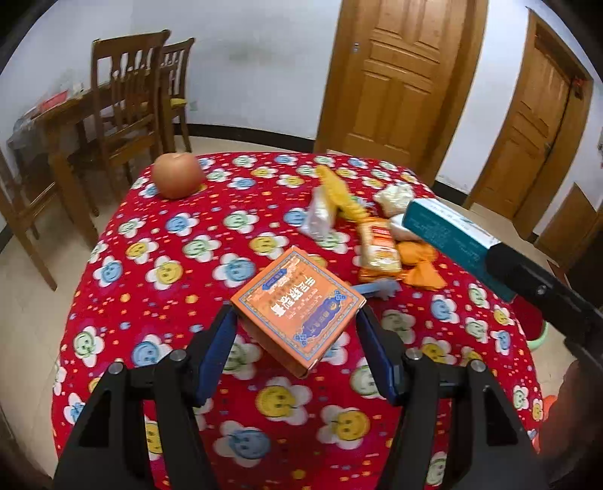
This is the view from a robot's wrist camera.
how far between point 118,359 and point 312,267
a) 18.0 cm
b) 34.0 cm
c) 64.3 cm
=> a
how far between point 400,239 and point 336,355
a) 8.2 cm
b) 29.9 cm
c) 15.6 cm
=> c
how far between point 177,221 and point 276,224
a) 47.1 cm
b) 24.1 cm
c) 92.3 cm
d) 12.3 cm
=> d
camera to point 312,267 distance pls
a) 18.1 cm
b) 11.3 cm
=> b
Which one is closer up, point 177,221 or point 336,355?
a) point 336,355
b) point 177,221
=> a
